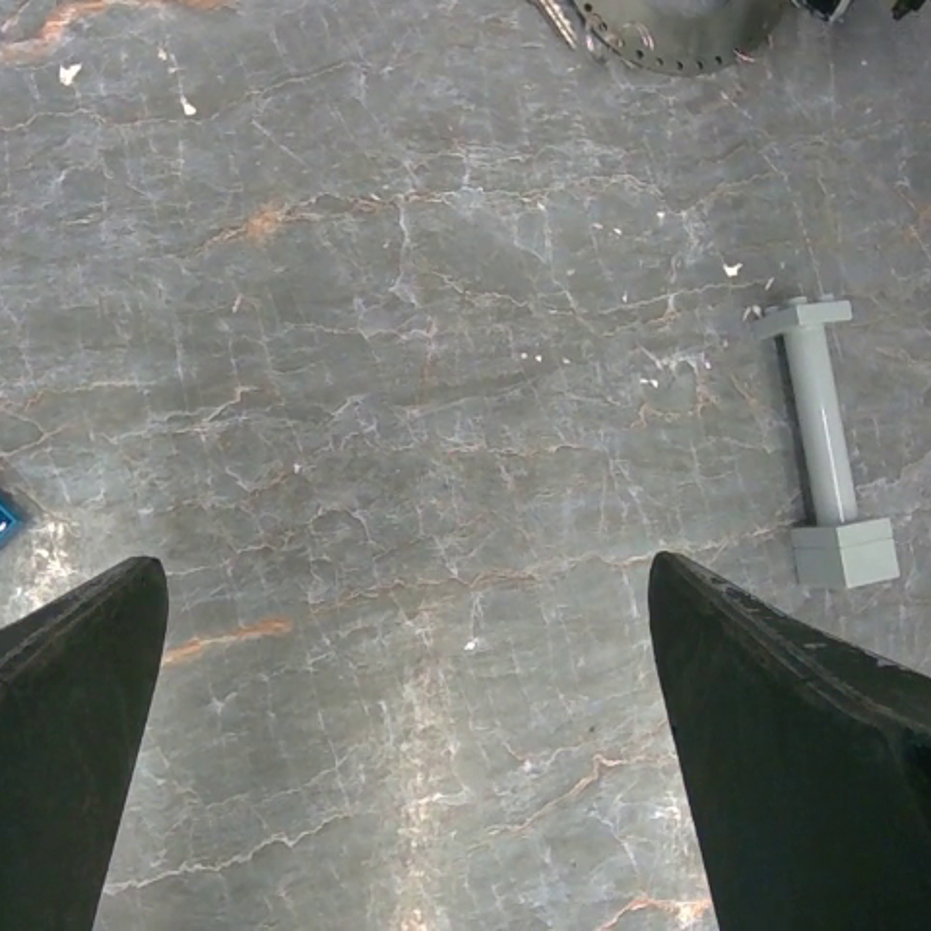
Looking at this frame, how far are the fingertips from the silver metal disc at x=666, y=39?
38.0cm
